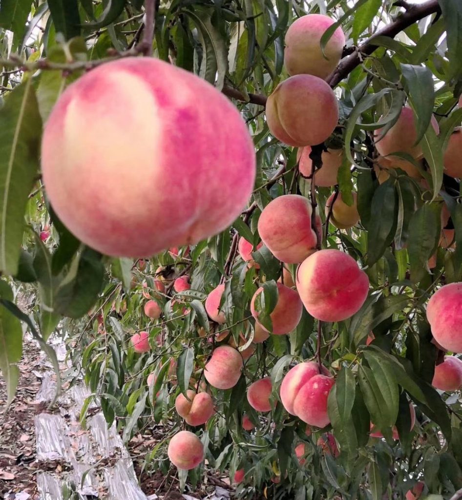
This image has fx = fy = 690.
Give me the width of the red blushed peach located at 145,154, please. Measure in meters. Roughly 0.083 meters
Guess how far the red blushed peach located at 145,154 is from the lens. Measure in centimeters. Roughly 26.2 centimeters
